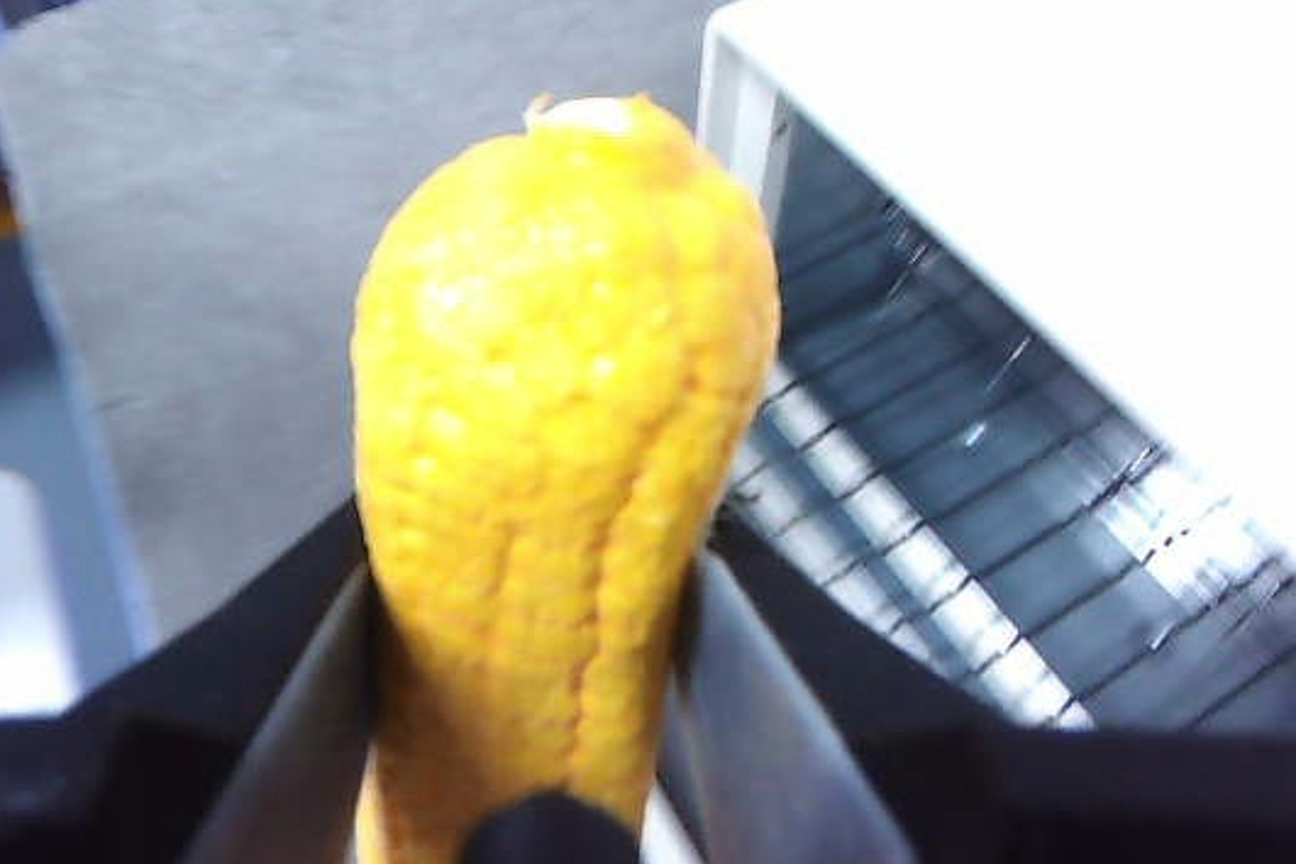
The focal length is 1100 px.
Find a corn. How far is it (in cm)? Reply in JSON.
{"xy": [560, 477], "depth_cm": 9.1}
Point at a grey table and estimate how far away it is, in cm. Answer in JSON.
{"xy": [272, 86], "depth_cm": 66.8}
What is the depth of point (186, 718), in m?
0.079
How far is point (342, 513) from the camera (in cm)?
11.7
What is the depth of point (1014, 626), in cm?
40.7
